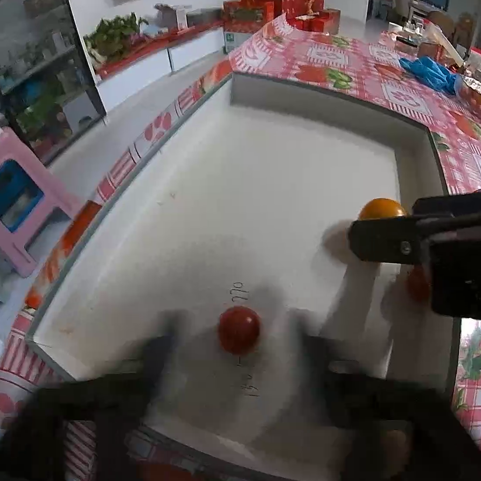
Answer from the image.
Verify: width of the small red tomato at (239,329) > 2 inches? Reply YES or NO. NO
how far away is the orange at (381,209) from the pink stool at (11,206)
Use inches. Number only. 54.3
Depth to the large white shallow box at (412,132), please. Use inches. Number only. 8.1
